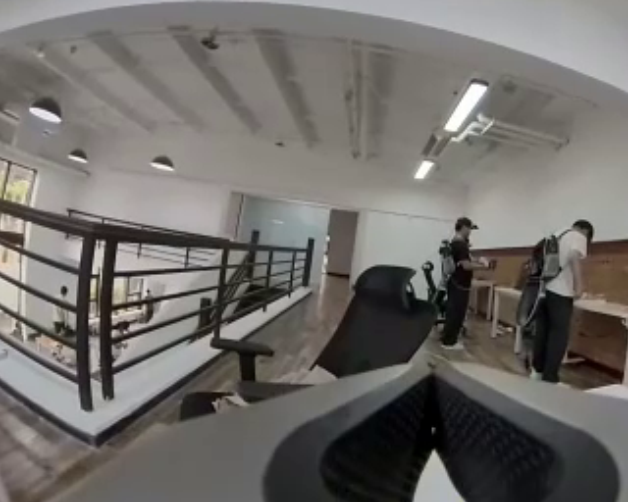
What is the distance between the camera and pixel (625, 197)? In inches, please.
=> 65.2 inches
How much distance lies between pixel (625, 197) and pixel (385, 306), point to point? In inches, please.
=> 103.0 inches
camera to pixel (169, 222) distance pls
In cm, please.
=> 548.0 centimeters
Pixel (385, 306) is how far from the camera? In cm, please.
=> 104.1 centimeters
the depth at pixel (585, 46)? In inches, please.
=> 34.0 inches
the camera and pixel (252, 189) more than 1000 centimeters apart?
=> no
